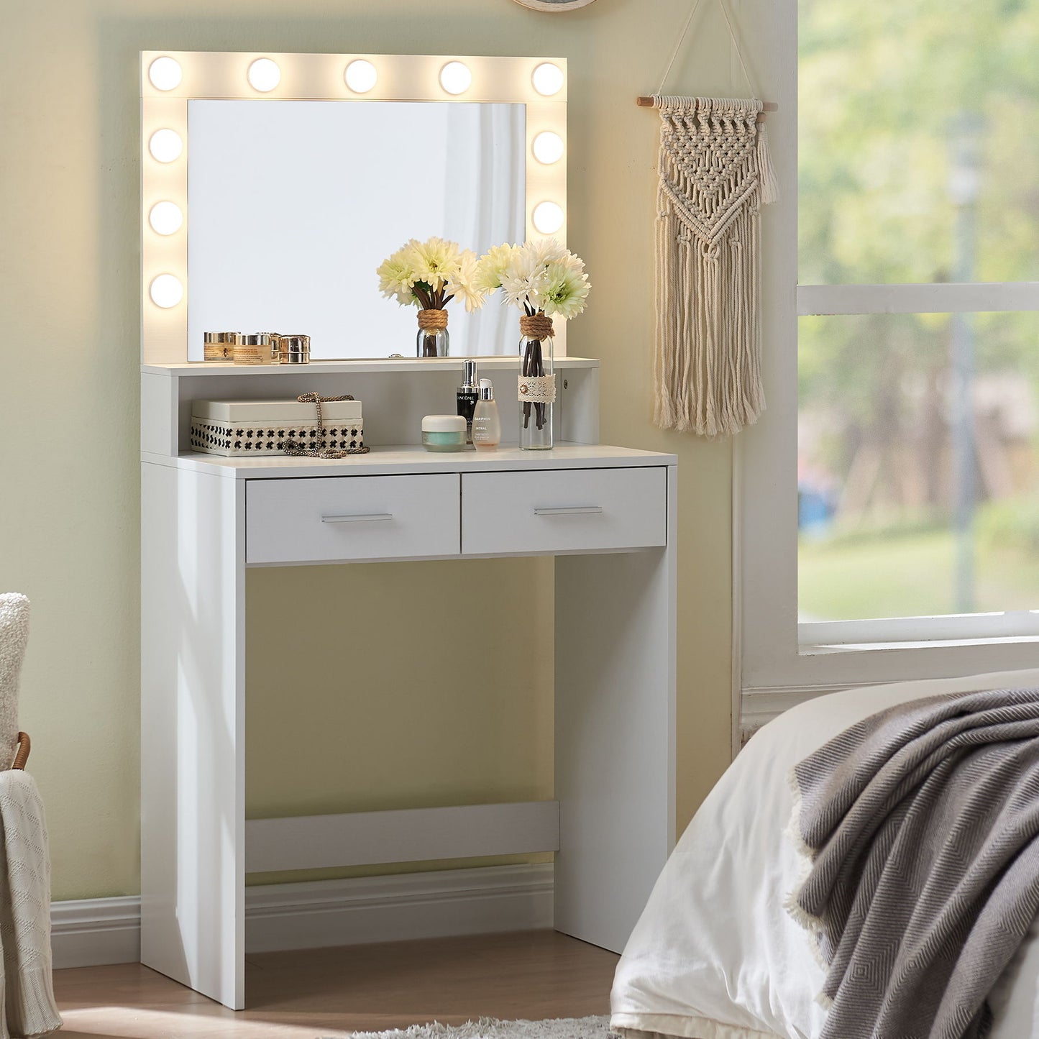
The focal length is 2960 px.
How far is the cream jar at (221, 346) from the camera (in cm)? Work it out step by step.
Opposite edges: (203, 346), (233, 346)
Physical size ≈ 5.8 cm
Apparent size = 233 - 203 = 30 px
Depth = focal length * physical size / apparent size = 2960 * 5.8 / 30 = 572.3 cm
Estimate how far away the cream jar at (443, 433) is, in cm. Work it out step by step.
Opposite edges: (421, 433), (467, 433)
Physical size ≈ 8.4 cm
Apparent size = 467 - 421 = 46 px
Depth = focal length * physical size / apparent size = 2960 * 8.4 / 46 = 540.5 cm
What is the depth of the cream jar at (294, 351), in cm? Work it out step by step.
Opposite edges: (278, 347), (310, 347)
Physical size ≈ 6.1 cm
Apparent size = 310 - 278 = 32 px
Depth = focal length * physical size / apparent size = 2960 * 6.1 / 32 = 564.2 cm
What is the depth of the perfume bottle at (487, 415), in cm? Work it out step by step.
Opposite edges: (485, 378), (485, 451)
Physical size ≈ 13.9 cm
Apparent size = 451 - 378 = 73 px
Depth = focal length * physical size / apparent size = 2960 * 13.9 / 73 = 563.6 cm
